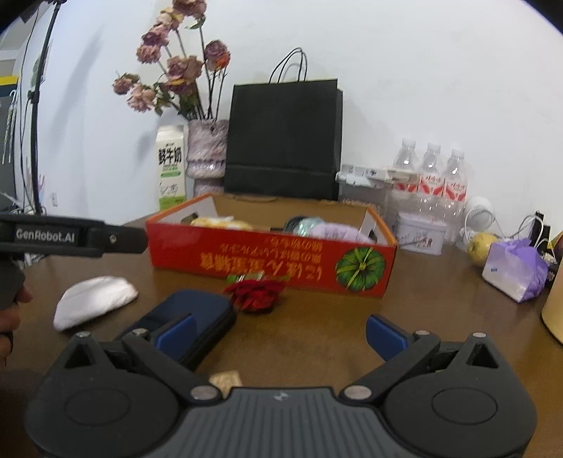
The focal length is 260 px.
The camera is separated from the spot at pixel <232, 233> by 0.304 m.
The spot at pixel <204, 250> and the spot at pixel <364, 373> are 0.233 m apart.
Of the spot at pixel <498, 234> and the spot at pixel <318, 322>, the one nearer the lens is the spot at pixel <318, 322>.
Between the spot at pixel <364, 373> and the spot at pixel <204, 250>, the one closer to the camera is the spot at pixel <364, 373>.
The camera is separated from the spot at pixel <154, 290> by 0.297 m.
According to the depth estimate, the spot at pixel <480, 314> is 0.267 m from the camera.
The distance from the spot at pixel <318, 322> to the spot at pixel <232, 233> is 0.141 m.
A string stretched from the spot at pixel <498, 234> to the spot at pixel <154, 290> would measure 0.696 m.
